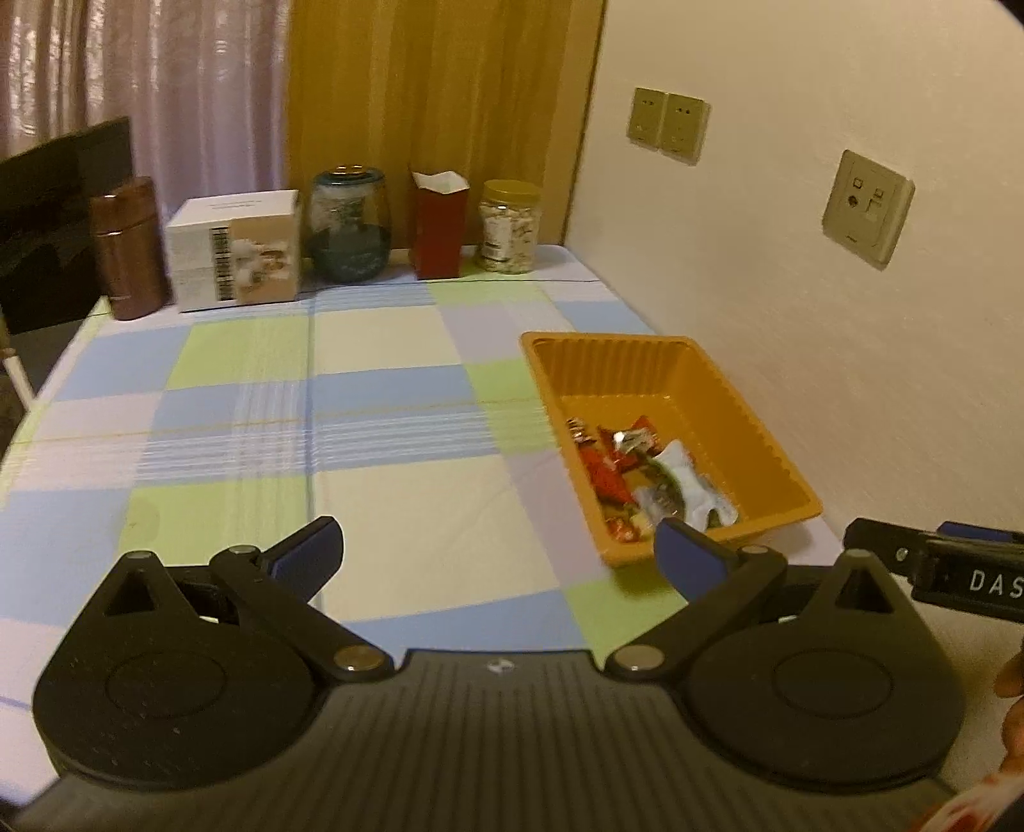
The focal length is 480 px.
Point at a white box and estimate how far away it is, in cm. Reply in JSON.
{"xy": [235, 251], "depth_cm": 54.4}
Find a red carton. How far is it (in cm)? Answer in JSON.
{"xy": [437, 224], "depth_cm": 64.4}
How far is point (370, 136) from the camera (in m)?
0.643
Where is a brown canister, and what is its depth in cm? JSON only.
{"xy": [127, 247], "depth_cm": 48.3}
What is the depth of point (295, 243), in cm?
58.0
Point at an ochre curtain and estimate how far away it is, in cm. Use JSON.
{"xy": [442, 90], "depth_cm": 63.0}
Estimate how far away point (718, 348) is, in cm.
53.9
